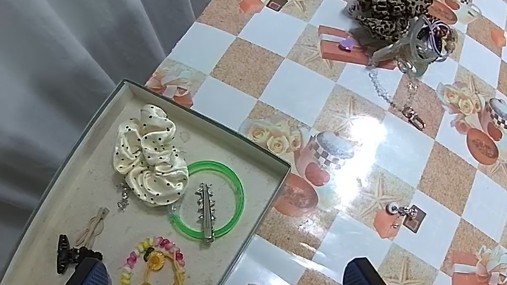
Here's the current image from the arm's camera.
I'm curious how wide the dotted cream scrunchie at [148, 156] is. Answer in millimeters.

Best guess: 62 millimeters.

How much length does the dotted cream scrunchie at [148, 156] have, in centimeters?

9.1 centimeters.

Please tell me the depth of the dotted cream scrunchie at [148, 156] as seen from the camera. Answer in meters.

Estimated at 0.318 meters.

